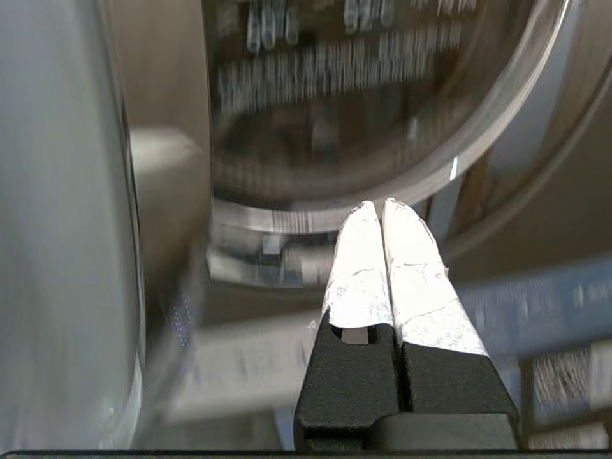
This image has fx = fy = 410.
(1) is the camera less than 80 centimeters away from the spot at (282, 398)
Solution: Yes.
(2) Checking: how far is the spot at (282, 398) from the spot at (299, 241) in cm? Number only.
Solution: 18.5
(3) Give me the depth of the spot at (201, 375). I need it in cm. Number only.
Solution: 43.9
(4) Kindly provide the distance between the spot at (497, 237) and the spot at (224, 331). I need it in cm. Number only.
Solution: 28.2
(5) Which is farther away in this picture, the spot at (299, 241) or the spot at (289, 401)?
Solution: spot at (289, 401)
